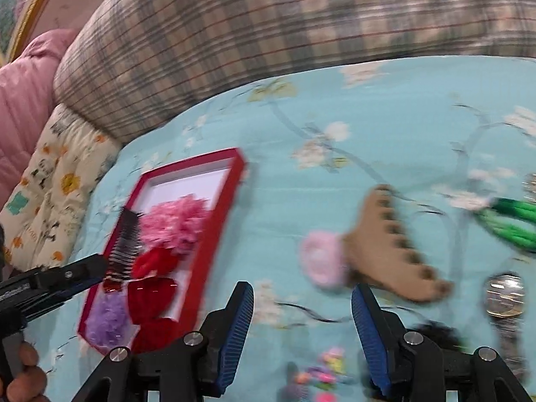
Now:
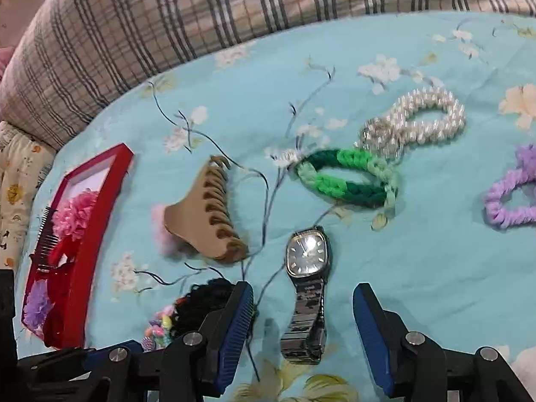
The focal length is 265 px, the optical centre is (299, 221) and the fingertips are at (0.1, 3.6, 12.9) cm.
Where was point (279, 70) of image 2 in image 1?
[425, 101]
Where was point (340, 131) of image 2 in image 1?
[511, 181]
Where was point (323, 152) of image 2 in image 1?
[504, 201]
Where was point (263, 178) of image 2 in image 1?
[443, 217]
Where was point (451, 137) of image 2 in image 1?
out of view
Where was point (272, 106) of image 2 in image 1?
[430, 140]
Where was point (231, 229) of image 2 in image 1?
[435, 271]
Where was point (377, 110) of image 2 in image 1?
out of view
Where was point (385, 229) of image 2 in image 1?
out of view
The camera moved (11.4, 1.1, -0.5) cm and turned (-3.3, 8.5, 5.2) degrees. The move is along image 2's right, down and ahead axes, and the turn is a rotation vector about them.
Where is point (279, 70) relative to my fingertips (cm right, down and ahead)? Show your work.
Match in image 1: (425, 101)
Lens distortion: too large to triangulate
Depth by eye: about 26.9 cm
Right of the camera: about -2.3 cm
Down from the camera: about -17.4 cm
Offset = (right, down, depth) - fingertips = (-2.3, -17.4, 26.9) - (0.1, 3.6, 12.9) = (-2.4, -21.0, 14.0) cm
Between the fingers? no
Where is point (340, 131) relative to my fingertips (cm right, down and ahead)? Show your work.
Match in image 1: (511, 181)
Lens distortion: too large to triangulate
Depth by eye: about 19.5 cm
Right of the camera: about 3.2 cm
Down from the camera: about -7.0 cm
Offset = (right, down, depth) - fingertips = (3.2, -7.0, 19.5) - (0.1, 3.6, 12.9) = (3.1, -10.6, 6.6) cm
Between the fingers? no
